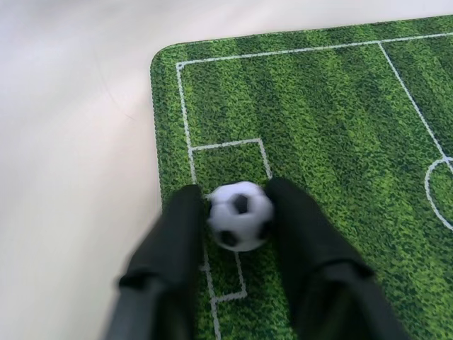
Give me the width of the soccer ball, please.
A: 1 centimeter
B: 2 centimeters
B
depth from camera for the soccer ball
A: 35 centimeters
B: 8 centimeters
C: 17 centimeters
B
